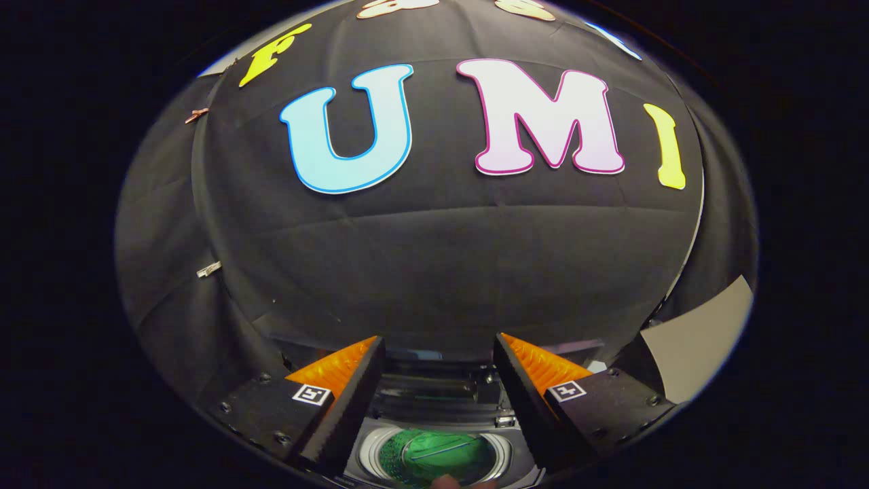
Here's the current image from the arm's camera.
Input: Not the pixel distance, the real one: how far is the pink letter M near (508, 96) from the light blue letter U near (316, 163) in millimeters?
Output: 434 mm
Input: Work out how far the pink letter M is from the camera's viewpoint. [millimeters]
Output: 308 mm
